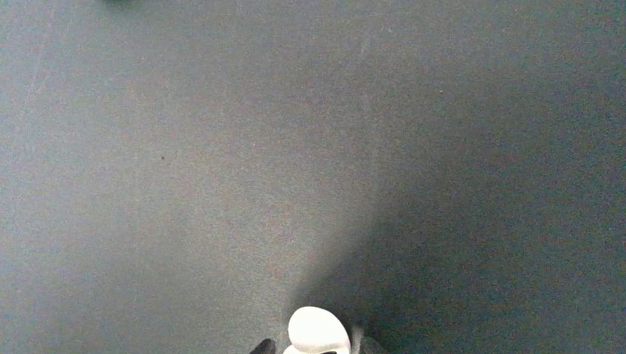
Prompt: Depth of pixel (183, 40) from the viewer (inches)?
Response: 6 in

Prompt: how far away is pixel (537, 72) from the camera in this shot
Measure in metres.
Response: 0.09 m

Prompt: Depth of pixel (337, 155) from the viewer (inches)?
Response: 4 in

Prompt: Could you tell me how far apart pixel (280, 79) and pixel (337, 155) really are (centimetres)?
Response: 4 cm

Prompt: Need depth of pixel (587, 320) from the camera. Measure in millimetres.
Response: 86 mm

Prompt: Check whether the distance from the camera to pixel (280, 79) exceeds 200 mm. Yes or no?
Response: no

